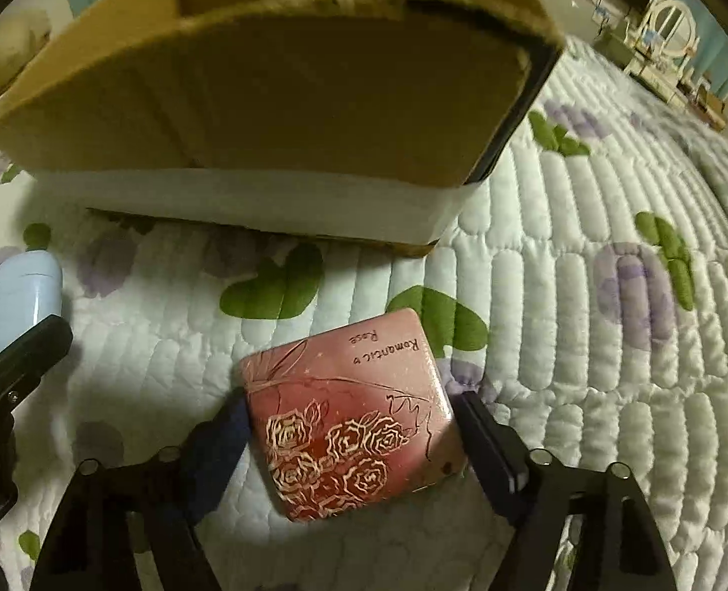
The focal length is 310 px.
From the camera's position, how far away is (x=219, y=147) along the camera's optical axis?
0.245 ft

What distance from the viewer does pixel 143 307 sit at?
118mm

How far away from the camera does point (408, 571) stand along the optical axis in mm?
76

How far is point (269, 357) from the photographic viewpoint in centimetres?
10.3

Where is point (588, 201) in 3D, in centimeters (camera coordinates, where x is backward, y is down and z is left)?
(-11.4, -4.6, -10.8)

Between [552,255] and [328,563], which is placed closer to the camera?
[328,563]

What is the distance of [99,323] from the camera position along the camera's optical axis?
110mm

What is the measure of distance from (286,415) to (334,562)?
6.4cm

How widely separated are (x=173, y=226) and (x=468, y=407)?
157 mm

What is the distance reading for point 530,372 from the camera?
10.1 centimetres

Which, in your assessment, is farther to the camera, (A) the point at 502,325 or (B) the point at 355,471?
(A) the point at 502,325

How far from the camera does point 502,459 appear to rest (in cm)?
6.9

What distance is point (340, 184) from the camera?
0.088 m

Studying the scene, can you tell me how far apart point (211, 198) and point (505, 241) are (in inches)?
4.76

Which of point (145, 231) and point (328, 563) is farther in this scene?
point (145, 231)

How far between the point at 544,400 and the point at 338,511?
0.274ft

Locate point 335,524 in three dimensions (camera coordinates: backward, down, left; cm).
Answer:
(-9.2, 8.5, 1.0)

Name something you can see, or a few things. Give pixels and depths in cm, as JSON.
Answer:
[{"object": "box", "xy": [266, 89], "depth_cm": 5.5}]
